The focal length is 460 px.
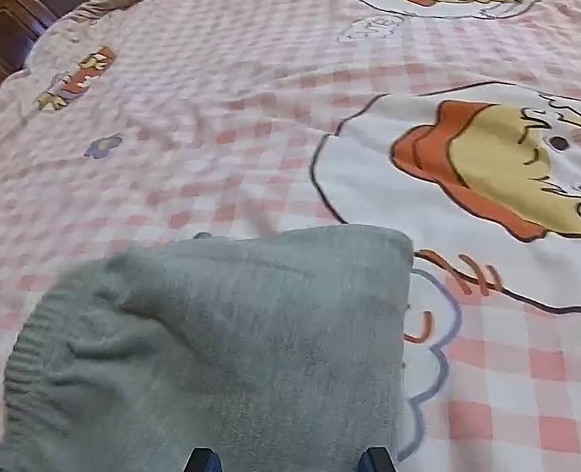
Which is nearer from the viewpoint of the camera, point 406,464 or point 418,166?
point 406,464

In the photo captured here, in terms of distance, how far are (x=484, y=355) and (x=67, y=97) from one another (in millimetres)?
772

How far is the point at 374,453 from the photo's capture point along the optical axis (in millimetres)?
101

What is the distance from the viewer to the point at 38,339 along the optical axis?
0.141 meters

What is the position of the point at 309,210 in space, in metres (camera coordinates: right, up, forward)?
(0.012, 0.016, 0.282)

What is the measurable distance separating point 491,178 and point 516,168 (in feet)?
0.083

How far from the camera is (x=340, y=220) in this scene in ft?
0.879

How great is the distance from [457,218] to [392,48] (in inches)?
13.78

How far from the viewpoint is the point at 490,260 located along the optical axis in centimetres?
21.5

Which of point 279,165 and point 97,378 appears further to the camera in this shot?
point 279,165

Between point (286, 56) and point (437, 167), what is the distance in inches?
13.50

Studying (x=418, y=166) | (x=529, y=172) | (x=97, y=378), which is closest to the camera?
(x=97, y=378)

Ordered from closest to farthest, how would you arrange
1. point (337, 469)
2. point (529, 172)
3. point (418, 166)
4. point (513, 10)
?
1. point (337, 469)
2. point (529, 172)
3. point (418, 166)
4. point (513, 10)

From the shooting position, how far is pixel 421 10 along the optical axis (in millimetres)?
638

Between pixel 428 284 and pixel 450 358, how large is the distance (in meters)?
0.044

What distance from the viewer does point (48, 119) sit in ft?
2.190

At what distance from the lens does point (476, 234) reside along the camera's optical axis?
0.232 meters

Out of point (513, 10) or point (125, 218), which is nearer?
point (125, 218)

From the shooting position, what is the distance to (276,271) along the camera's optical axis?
0.150 metres

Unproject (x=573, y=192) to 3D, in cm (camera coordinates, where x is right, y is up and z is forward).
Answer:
(17.7, 3.7, 25.2)

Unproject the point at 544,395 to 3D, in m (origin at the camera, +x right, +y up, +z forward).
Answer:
(0.100, -0.057, 0.151)

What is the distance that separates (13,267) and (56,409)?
0.267 meters

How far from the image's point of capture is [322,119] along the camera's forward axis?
0.398 m
